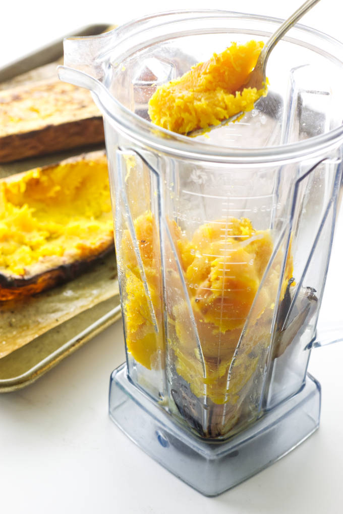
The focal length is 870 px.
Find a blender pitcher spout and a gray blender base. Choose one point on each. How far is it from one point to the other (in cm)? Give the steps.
Blender pitcher spout: at (86, 59), depth ≈ 55.3 cm
Gray blender base: at (213, 455), depth ≈ 60.3 cm
Gap across the image ≈ 27.7 cm
Depth gap = 60.3 − 55.3 = 5.0 cm
Distance = √(gap across the image² + depth gap²) = √(27.7² + 5.0²) = 28.1 cm
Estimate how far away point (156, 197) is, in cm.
52.1
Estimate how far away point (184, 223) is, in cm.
53.0
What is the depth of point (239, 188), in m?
0.537
